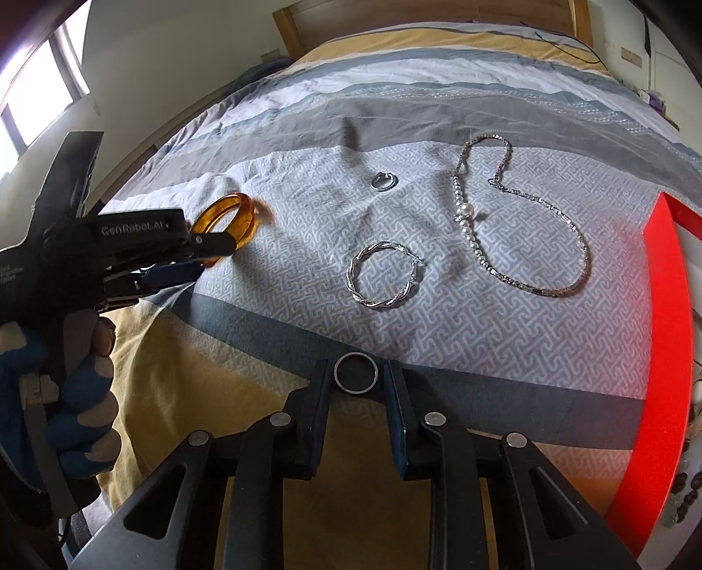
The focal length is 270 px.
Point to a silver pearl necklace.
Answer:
(518, 219)

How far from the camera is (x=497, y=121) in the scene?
19.7 centimetres

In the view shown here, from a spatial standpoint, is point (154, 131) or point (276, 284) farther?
point (154, 131)

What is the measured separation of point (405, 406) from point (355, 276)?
3.03 inches

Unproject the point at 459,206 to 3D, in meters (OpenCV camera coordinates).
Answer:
(0.061, -0.055, 0.148)

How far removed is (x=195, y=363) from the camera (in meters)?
0.135

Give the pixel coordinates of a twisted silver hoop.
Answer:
[381, 276]

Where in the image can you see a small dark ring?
(355, 373)

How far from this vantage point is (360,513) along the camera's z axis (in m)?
0.079

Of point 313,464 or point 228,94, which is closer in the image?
point 313,464

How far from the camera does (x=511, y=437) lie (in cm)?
6.2

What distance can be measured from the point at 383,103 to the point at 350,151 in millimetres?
134

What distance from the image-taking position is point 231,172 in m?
0.274

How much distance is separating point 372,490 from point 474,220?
142mm

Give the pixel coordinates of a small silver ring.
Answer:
[383, 181]

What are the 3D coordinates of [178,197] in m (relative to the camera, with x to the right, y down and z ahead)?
(-0.246, -0.139, 0.294)

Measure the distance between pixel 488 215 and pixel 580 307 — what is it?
0.074m

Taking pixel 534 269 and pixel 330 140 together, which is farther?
pixel 330 140

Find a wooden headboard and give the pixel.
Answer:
[417,11]

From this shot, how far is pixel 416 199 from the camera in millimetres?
161

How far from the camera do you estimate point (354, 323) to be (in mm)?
126

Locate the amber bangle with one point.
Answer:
(228,219)

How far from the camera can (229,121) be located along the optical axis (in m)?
0.542
